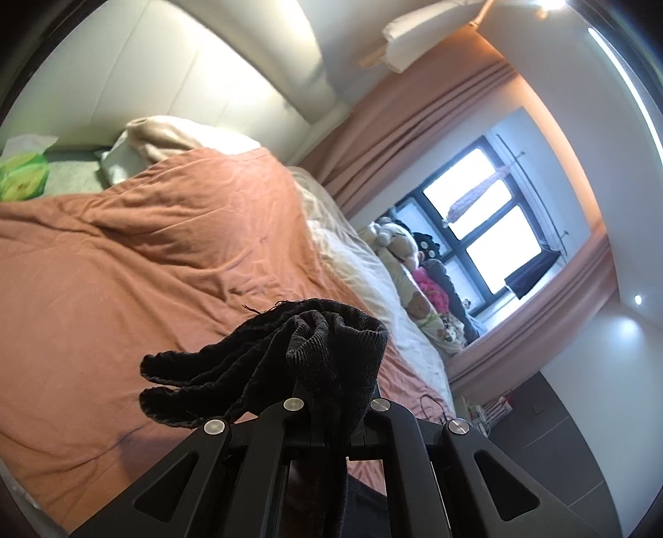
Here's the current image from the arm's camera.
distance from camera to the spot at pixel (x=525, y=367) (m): 1.5
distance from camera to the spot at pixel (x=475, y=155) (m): 2.0
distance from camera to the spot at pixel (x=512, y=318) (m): 1.5
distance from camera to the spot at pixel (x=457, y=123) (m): 1.2
